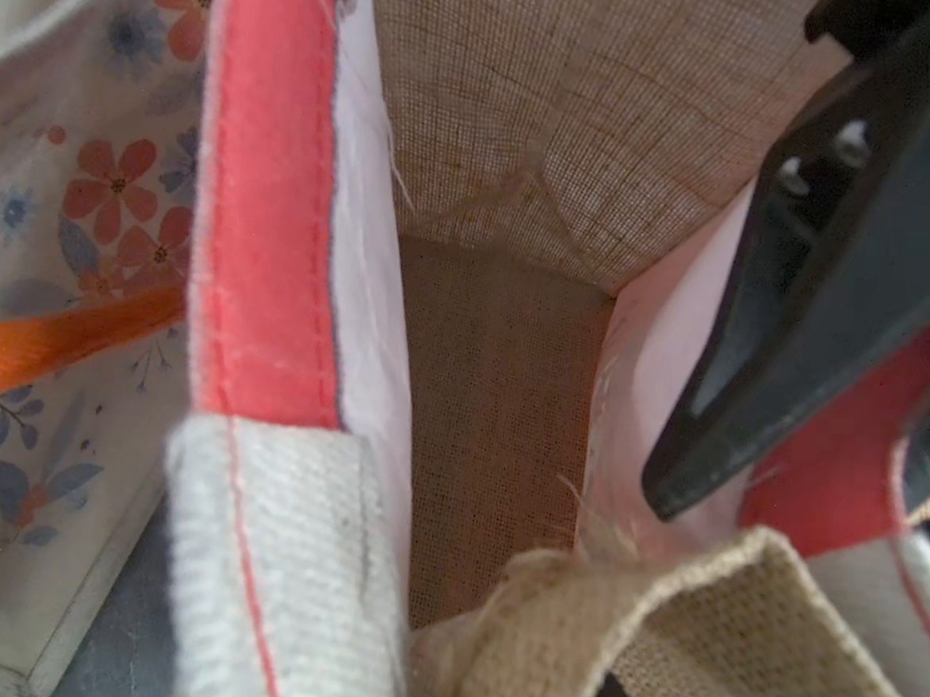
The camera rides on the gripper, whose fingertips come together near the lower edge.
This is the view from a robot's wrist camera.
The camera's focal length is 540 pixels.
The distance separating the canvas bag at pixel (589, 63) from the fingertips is 0.188m.
